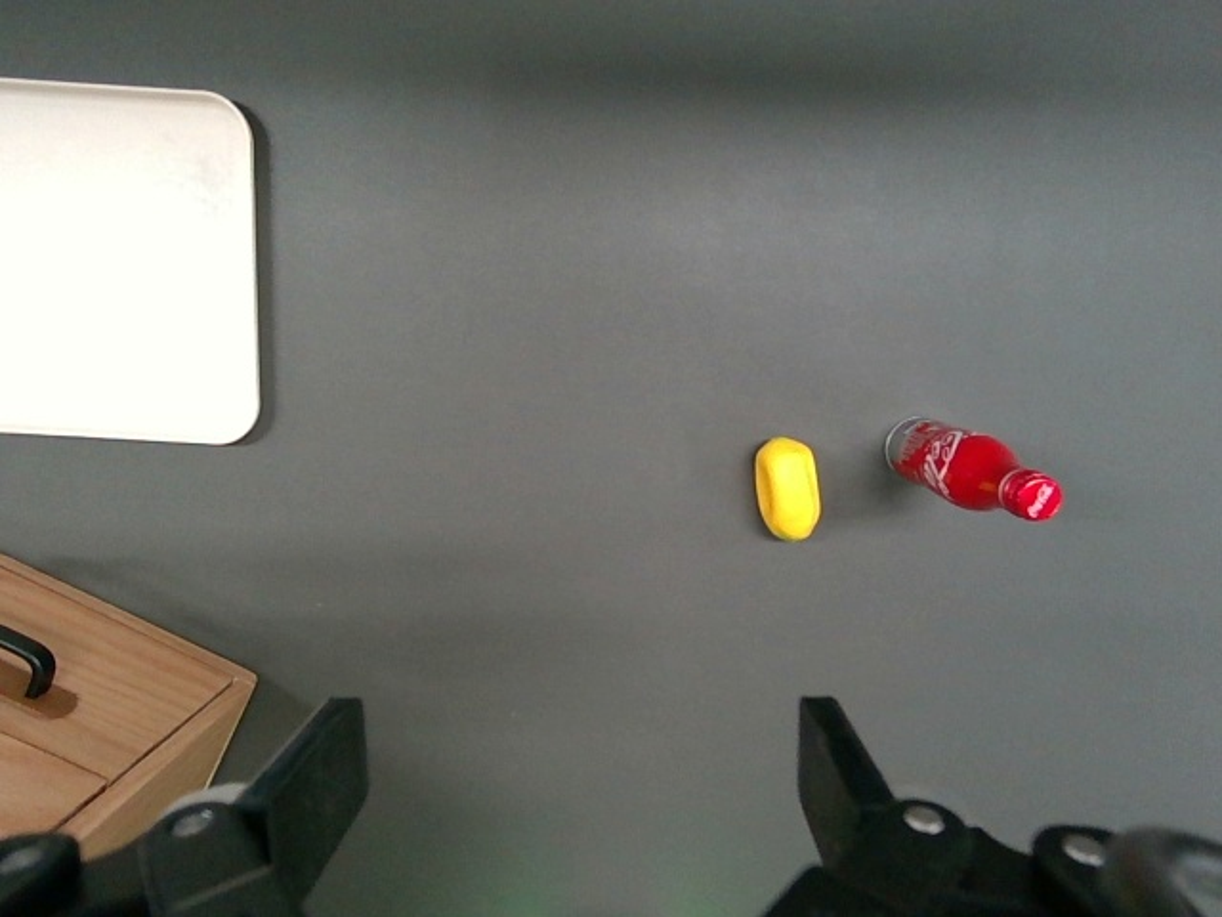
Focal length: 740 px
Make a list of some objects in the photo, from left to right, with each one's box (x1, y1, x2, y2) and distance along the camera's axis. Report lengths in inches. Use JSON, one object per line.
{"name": "wooden drawer box", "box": [0, 556, 256, 858], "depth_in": 20.4}
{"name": "white tray", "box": [0, 78, 260, 445], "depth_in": 22.5}
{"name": "yellow soap bar", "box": [754, 437, 821, 541], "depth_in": 21.8}
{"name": "red soda bottle", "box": [884, 416, 1062, 522], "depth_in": 18.5}

